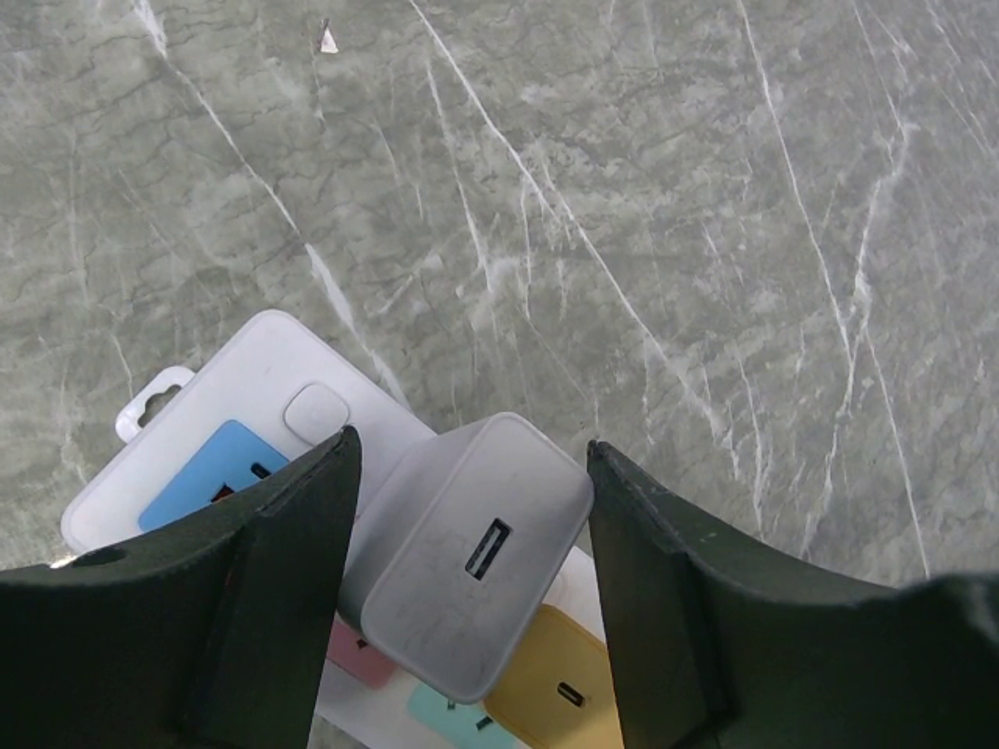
What is the separation between the fingertips and the white charger located at x=470, y=529? I need it in centimetres. Roughly is fine. Return JSON.
Answer:
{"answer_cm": 3}
